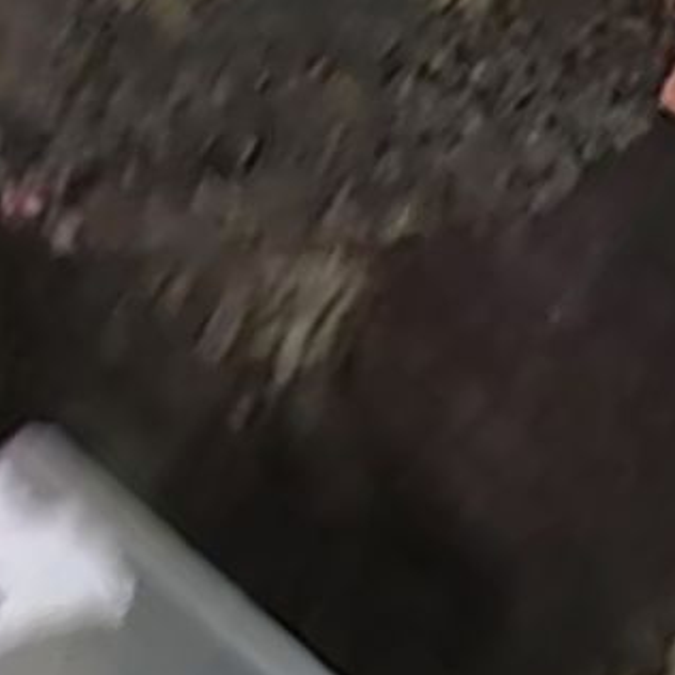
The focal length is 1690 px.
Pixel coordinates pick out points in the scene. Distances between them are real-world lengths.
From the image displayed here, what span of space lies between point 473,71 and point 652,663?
0.472 m

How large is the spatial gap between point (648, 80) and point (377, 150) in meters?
0.076

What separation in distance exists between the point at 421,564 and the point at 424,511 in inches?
1.03

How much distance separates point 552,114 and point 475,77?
0.068 ft

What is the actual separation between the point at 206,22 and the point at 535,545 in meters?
0.451

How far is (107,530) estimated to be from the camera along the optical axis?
0.629 m

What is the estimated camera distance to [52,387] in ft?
2.776

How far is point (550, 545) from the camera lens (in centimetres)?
80.7

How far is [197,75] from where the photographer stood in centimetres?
40.5

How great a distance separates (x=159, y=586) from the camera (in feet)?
2.042

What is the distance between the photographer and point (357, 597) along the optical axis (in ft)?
2.774

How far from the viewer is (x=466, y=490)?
810mm

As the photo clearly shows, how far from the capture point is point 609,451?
72.4cm

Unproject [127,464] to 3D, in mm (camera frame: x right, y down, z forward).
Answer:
(-105, 63, 849)

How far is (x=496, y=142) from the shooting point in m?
0.393

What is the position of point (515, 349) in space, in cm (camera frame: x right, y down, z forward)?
(7.5, 0.5, 71.1)

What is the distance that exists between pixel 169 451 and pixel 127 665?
0.840 feet

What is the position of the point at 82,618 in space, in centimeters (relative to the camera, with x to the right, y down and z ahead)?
(-9.2, 10.1, 61.4)
